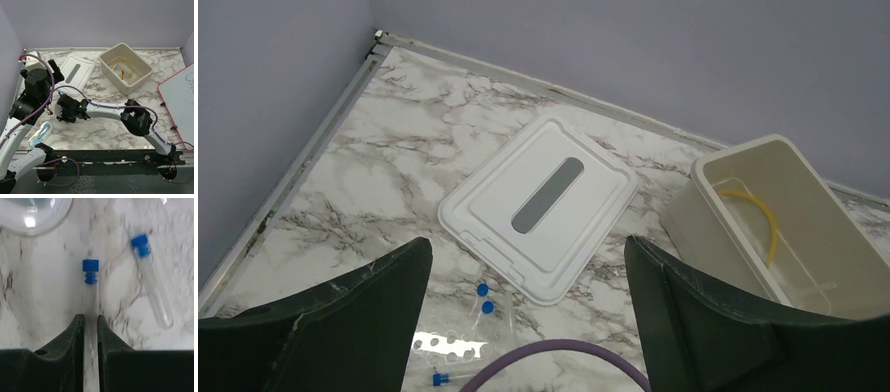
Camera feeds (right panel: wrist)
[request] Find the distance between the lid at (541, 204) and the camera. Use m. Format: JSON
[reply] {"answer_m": 0.53}
